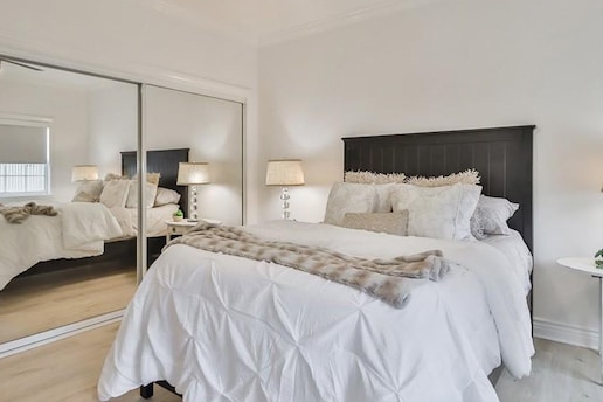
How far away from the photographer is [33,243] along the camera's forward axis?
2830 mm

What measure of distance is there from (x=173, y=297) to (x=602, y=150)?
279 centimetres

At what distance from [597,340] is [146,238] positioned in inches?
137

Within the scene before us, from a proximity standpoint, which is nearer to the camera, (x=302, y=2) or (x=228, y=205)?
(x=302, y=2)

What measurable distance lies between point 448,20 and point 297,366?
9.67 feet

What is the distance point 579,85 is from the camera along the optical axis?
8.58 feet

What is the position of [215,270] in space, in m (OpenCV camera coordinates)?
(-0.38, 0.31, 1.77)

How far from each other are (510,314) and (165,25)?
3439 millimetres

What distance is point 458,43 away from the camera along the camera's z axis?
122 inches

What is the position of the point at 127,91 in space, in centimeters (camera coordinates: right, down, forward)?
(-144, -91, 328)

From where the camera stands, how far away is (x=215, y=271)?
177 cm

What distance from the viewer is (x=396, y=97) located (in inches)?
136

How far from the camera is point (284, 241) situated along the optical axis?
2.14 metres

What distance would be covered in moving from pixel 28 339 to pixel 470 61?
3820 mm

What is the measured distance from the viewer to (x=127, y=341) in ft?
6.45

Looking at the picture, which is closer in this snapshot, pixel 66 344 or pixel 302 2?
pixel 66 344

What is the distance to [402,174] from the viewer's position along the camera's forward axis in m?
3.28

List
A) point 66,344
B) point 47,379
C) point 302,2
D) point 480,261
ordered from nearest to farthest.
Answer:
point 480,261
point 47,379
point 66,344
point 302,2

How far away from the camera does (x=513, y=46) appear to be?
2.85 m

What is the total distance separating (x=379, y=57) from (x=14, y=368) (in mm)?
3556

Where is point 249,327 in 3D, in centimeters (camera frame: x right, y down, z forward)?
(-21, 50, 157)

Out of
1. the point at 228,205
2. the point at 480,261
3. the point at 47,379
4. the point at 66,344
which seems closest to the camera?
the point at 480,261
